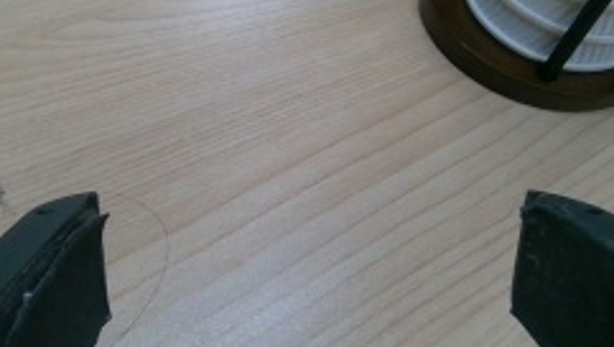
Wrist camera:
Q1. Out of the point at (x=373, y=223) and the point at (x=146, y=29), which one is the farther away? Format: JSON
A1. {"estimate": "point at (x=146, y=29)"}

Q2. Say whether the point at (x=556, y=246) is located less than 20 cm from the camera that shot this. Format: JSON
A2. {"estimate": true}

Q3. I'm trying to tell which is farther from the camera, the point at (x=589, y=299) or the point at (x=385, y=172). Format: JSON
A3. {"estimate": "point at (x=385, y=172)"}

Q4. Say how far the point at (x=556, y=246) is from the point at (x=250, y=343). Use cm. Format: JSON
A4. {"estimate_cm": 9.8}

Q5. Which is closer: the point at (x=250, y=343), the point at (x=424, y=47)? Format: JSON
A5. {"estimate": "point at (x=250, y=343)"}

